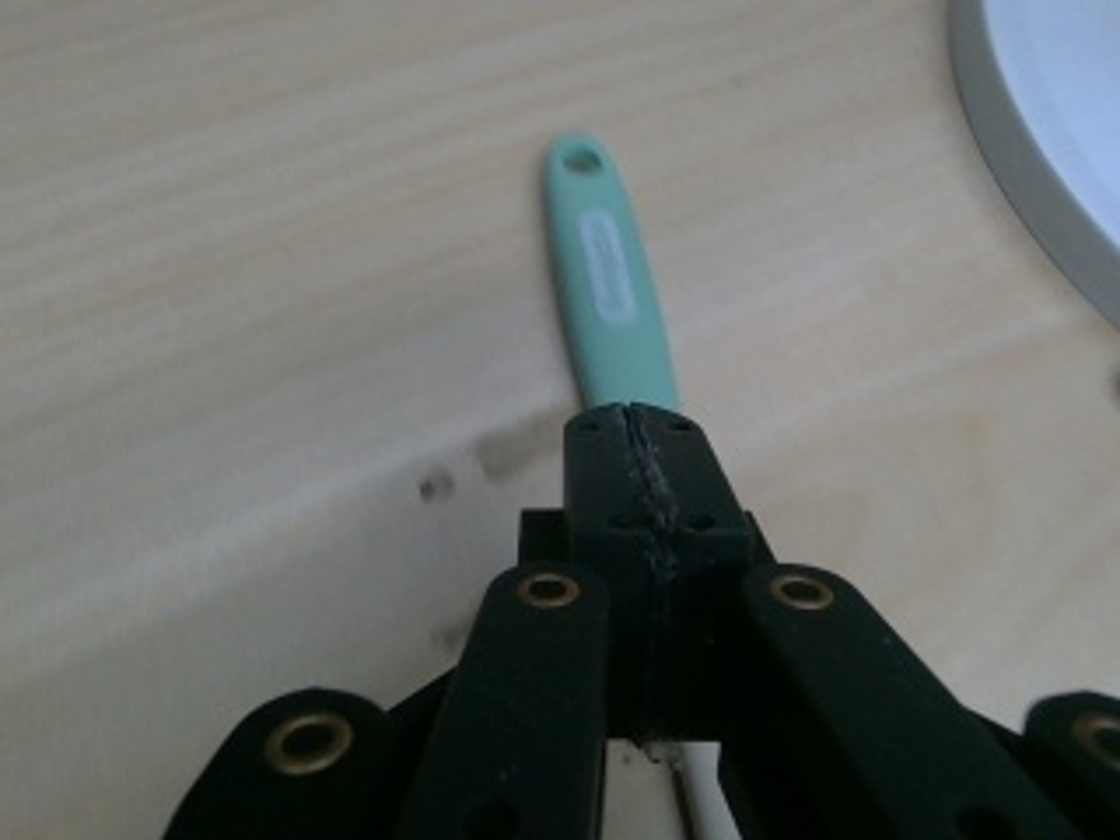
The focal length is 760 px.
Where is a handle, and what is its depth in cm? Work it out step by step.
Pixel: (603, 278)
Endpoints: (556, 286), (649, 266)
Size in pixels = √((649 − 556)² + (286 − 266)²) = 95 px
Physical size ≈ 1.8 cm
Depth = focal length × physical size / size in pixels = 760 × 1.8 / 95 = 14.4 cm
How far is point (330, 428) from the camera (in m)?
0.14
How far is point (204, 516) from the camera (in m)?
0.13
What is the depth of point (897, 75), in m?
0.18
